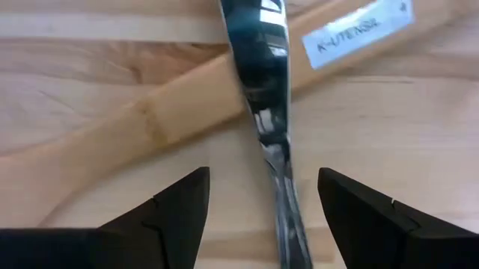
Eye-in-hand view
Aligning the claw with the wooden handle at (46, 172) in the gripper frame takes 9.1 centimeters left and 0.7 centimeters up.
The silver utensil sits 6.6 centimeters from the gripper's fingertips.
The camera sees the wooden handle at (46, 172) at a depth of 9.9 centimeters.
